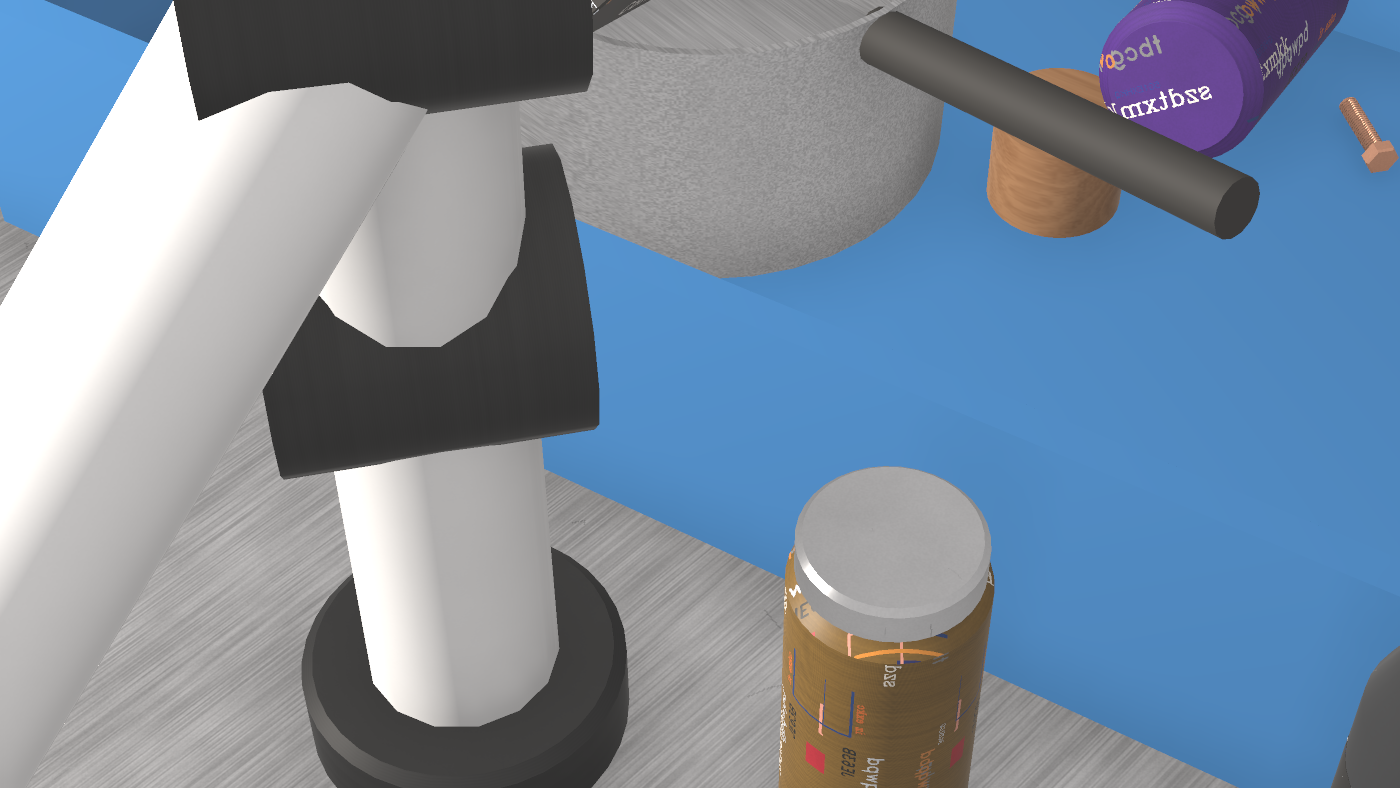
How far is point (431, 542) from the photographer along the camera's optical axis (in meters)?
0.681

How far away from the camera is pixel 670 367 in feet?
2.581

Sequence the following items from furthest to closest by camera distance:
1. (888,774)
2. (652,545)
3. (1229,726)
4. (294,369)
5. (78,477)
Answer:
(652,545) → (1229,726) → (888,774) → (294,369) → (78,477)

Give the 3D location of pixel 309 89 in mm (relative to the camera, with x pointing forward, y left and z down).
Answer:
(514, 85, -66)

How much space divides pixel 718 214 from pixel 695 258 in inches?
1.02

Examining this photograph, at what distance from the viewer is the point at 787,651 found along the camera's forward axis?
27.54 inches

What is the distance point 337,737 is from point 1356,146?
1.643 feet

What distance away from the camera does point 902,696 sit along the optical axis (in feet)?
2.223

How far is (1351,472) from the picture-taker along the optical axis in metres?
0.860

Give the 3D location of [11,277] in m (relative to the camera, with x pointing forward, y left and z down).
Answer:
(0.939, 0.274, -0.046)

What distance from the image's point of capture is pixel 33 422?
53.0 cm

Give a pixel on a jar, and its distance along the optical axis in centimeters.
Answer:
(884,633), 66.0 centimeters

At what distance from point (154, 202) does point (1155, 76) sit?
484 mm

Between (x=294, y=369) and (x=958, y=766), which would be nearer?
(x=294, y=369)

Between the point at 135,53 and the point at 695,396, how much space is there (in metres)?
0.242

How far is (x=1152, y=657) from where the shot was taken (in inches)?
29.59

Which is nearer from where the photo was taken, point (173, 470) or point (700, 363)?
point (173, 470)

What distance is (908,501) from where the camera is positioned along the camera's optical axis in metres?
0.681
